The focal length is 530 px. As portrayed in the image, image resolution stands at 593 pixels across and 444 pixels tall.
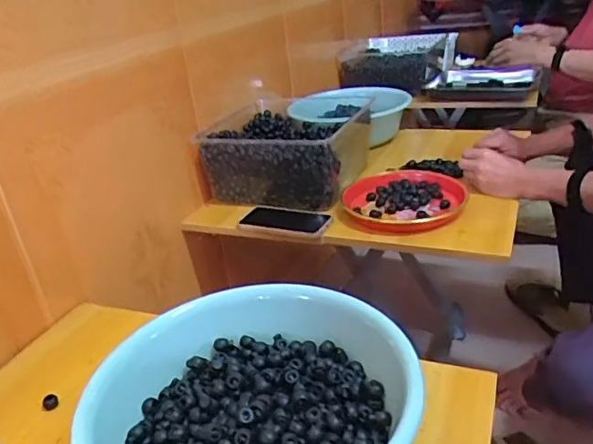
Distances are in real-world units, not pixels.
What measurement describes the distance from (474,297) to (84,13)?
1291mm

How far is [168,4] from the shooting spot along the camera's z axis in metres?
0.89

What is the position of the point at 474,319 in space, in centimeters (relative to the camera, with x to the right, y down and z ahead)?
(53.4, 29.4, 161.1)

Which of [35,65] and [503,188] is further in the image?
[503,188]

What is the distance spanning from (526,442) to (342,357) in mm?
635

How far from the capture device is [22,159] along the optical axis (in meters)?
0.69

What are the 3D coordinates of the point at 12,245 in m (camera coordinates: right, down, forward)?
(-0.374, 0.031, 0.695)

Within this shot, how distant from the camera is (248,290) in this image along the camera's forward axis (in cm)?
60.7

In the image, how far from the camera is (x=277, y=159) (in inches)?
37.17

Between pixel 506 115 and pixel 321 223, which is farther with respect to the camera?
pixel 506 115

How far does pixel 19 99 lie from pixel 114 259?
29.8cm

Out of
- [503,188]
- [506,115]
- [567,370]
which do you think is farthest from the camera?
[506,115]

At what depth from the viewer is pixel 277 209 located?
38.51 inches

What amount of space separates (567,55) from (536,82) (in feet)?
0.39

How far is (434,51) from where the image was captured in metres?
1.54

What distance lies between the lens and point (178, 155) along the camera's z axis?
978mm

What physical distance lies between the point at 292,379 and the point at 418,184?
0.57 metres

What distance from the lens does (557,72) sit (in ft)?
4.54

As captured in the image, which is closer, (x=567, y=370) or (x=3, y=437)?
(x=3, y=437)

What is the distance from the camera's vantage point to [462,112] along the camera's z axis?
1.53 meters

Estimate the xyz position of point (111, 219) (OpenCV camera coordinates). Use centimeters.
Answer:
(-29.7, -0.4, 85.0)

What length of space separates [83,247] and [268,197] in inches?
13.62

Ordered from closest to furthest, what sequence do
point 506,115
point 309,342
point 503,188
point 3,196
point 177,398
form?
point 177,398 → point 309,342 → point 3,196 → point 503,188 → point 506,115
